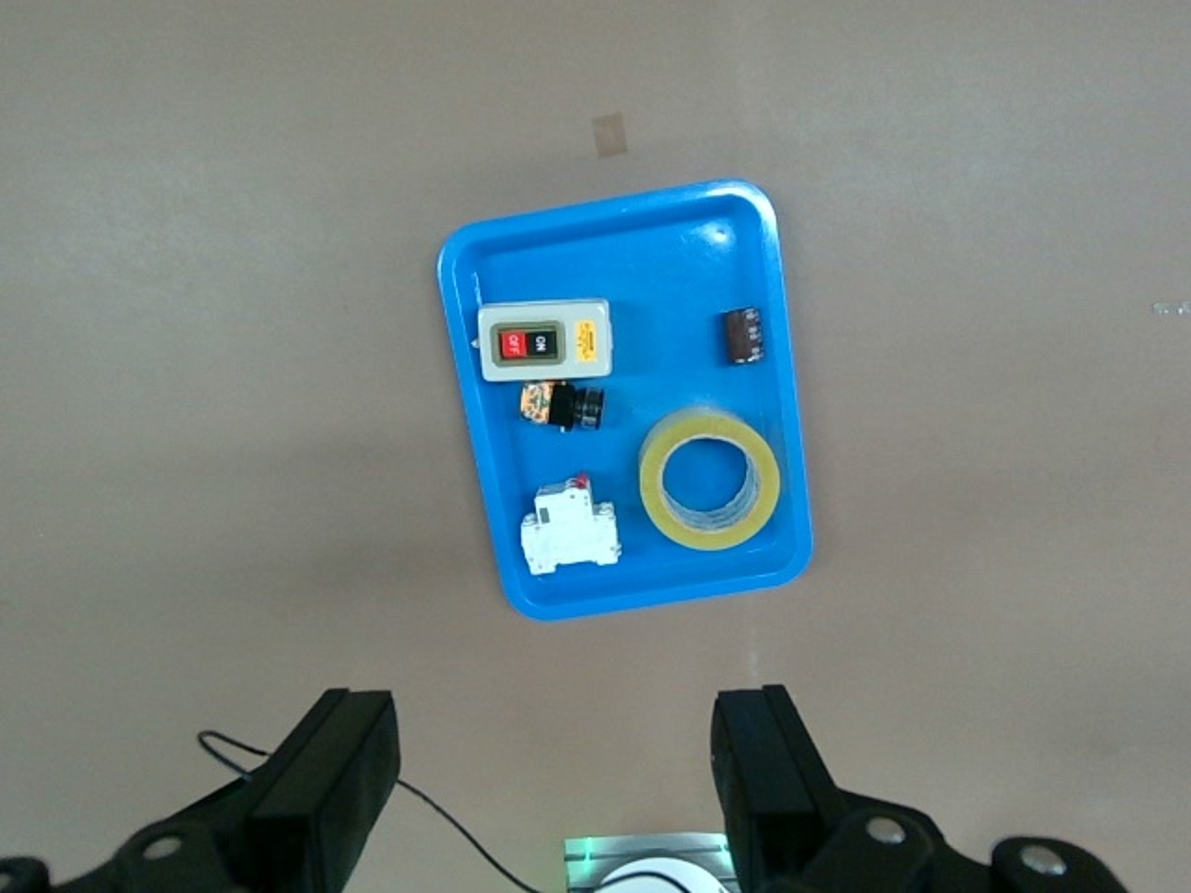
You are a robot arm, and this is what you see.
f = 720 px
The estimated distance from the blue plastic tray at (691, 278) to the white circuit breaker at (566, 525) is 22.7 centimeters.
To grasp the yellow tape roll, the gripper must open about 11.2 centimeters.
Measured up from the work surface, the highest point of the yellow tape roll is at 4.5 centimeters.
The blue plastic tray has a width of 26.5 centimeters.
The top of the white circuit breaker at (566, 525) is 3.7 centimeters above the work surface.
